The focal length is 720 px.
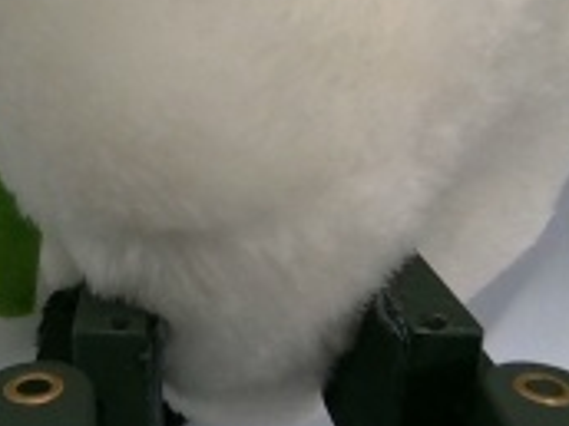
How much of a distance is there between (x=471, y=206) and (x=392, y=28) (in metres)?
0.030

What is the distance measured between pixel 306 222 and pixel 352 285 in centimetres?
1.1

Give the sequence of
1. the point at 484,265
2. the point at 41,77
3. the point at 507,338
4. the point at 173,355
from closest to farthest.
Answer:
the point at 41,77
the point at 173,355
the point at 484,265
the point at 507,338

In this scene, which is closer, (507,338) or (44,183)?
(44,183)

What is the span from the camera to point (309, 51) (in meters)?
0.070

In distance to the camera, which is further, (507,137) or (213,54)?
(507,137)

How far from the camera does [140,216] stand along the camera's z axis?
75 millimetres

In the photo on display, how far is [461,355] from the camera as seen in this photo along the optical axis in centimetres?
7.7

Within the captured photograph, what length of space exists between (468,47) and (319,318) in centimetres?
3.4

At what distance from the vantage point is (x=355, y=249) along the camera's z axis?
84 millimetres

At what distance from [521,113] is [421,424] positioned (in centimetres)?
4.1

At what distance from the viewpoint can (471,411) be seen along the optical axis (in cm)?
7.6

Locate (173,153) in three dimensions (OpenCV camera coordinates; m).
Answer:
(-0.011, -0.006, 0.070)

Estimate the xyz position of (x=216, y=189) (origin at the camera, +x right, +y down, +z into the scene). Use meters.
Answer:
(-0.007, -0.002, 0.073)

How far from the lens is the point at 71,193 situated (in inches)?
2.96

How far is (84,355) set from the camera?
74mm

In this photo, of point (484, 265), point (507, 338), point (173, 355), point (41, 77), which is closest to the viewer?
point (41, 77)

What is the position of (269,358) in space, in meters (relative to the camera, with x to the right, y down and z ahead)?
(-0.002, 0.018, 0.088)

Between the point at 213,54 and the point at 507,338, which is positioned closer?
the point at 213,54

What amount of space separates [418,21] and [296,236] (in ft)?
0.091

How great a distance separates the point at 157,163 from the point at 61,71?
0.013 meters

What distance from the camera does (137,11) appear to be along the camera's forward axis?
2.99 inches

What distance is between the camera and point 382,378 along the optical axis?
0.080 m
